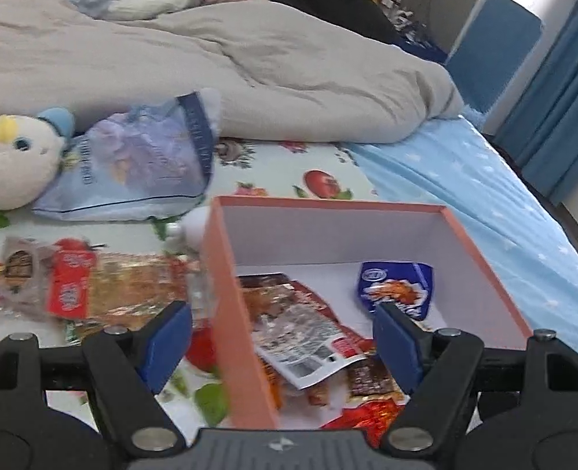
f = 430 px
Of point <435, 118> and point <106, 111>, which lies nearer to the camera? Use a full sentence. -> In the depth comparison of point <435, 118> and point <106, 111>, the closer one is point <106, 111>.
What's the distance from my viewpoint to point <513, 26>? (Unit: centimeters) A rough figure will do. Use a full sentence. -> The camera's distance to point <513, 26> comes out to 158 cm.
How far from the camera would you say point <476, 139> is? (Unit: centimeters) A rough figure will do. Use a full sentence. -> In this image, the depth of point <476, 139> is roughly 111 cm.
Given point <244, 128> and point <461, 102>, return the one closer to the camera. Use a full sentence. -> Comparing point <244, 128> with point <461, 102>, the nearer to the camera is point <244, 128>.
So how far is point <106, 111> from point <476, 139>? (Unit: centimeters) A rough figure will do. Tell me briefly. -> Straight-line distance, point <106, 111> to point <476, 139>: 96 cm.
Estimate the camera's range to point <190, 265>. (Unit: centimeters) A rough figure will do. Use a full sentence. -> The distance from the camera to point <190, 265> is 52 cm.
